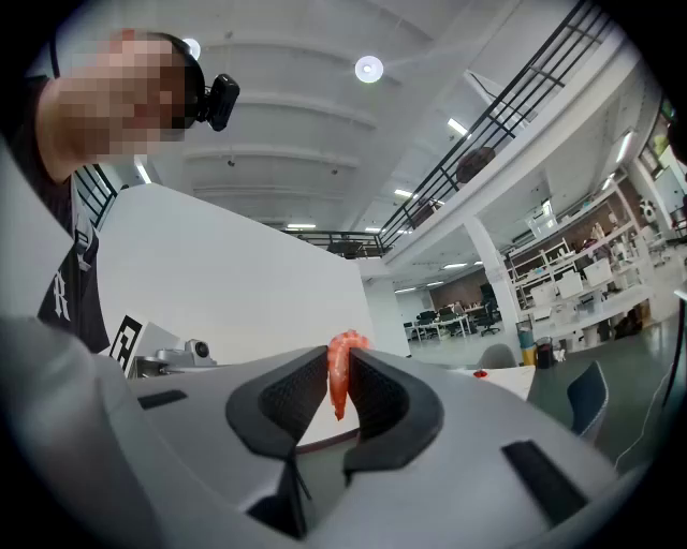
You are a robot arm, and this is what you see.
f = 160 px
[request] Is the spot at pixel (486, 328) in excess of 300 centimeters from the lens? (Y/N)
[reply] Y
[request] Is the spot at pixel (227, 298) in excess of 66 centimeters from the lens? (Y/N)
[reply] Y
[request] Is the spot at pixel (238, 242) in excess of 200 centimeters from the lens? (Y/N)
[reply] N
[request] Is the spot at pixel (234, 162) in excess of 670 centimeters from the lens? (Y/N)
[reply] N
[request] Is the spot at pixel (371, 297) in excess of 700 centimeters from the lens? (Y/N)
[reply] N
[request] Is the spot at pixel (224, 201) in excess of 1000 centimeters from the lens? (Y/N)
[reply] N
